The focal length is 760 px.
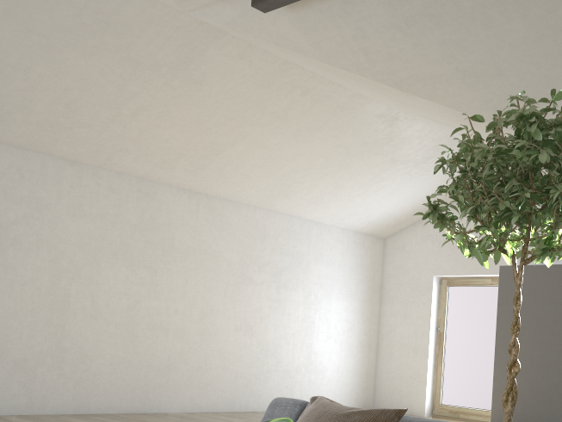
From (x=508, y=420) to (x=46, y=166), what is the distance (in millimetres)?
6450

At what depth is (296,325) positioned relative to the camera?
1084 centimetres

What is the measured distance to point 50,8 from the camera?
6440mm

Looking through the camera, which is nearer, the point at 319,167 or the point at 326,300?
the point at 319,167

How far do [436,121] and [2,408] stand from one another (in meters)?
5.51

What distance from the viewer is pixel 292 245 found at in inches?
429

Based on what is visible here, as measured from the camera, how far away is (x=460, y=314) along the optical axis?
11423 mm

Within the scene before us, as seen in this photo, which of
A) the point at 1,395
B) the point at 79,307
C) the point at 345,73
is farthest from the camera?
the point at 79,307

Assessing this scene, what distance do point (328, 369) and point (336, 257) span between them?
1.69 metres

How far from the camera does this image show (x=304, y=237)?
11.1 metres

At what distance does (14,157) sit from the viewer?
8065 mm

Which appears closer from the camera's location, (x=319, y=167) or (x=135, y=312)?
(x=135, y=312)

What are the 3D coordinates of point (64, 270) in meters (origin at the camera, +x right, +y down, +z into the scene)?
(-2.36, 0.65, 8.34)

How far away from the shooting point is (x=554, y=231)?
2888mm

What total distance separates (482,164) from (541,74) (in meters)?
3.16

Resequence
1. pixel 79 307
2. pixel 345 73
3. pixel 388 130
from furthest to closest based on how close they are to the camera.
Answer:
1. pixel 388 130
2. pixel 79 307
3. pixel 345 73

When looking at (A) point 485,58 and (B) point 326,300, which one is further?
(B) point 326,300

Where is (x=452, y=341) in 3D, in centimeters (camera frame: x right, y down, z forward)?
(261, 197, 1142)

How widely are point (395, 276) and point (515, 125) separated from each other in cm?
919

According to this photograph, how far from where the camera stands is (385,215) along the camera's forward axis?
456 inches

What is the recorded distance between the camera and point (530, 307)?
10086 mm

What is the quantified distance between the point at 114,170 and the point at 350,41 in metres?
3.65

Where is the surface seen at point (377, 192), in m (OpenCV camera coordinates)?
(1.35, -0.25, 10.78)
